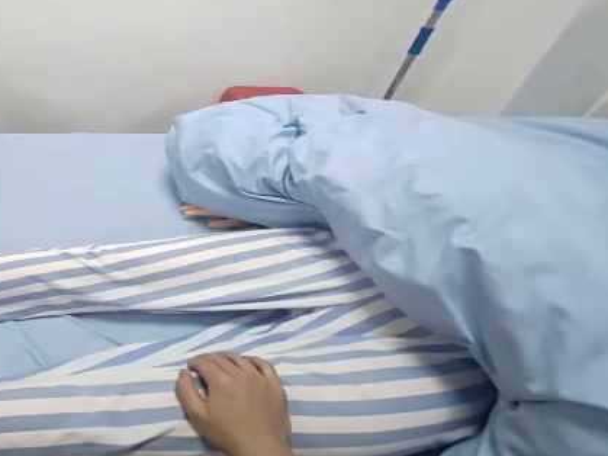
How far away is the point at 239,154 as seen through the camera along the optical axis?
71.2cm

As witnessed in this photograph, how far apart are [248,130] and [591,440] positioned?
518 millimetres

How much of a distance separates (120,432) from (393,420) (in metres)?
0.269

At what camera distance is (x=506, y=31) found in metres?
1.401

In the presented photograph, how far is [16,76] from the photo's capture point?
1063mm

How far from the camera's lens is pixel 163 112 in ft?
4.499

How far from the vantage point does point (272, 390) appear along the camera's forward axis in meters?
0.504

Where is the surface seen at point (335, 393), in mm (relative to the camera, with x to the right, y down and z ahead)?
(19, 211, 563)

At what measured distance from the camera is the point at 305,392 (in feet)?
1.810

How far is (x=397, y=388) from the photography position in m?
0.591

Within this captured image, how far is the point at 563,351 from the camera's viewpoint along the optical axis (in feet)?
1.593

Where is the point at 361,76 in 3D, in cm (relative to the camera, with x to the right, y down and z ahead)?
(22.2, -72.4, 172.7)

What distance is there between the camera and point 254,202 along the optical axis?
75.6cm

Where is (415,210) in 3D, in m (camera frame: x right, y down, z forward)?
(0.111, -0.031, 0.574)

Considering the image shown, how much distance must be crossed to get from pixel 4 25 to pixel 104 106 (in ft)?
1.409

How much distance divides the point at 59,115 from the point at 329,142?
0.934 m
